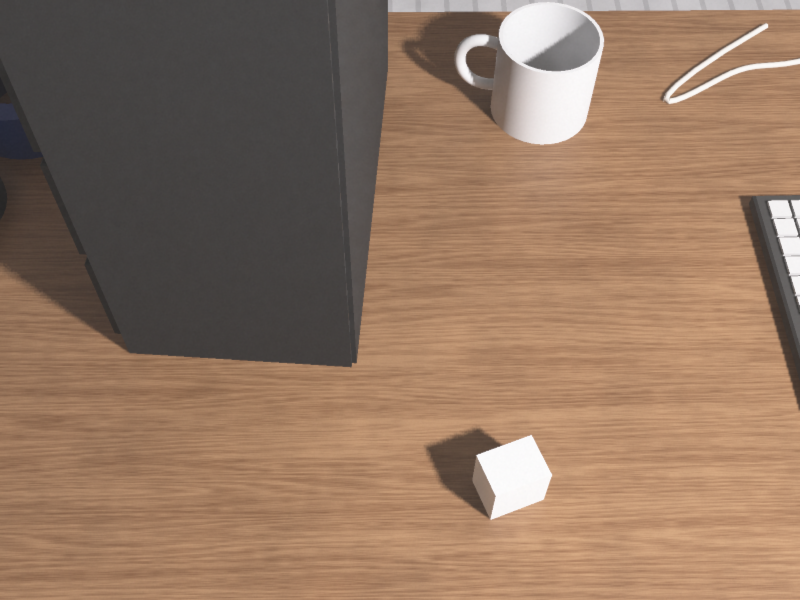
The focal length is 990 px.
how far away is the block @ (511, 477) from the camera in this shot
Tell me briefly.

Approximately 0.649 meters.

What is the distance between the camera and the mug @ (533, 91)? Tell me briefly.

0.819 meters or so.

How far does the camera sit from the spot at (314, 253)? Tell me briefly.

It's about 0.624 meters away.

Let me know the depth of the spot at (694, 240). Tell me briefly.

About 0.811 meters.

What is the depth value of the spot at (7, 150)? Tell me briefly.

0.845 meters from the camera.

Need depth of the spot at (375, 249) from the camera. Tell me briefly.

Approximately 0.803 meters.

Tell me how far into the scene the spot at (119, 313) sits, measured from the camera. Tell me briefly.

Roughly 0.700 meters from the viewpoint.

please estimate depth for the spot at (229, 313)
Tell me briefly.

Looks like 0.690 meters.

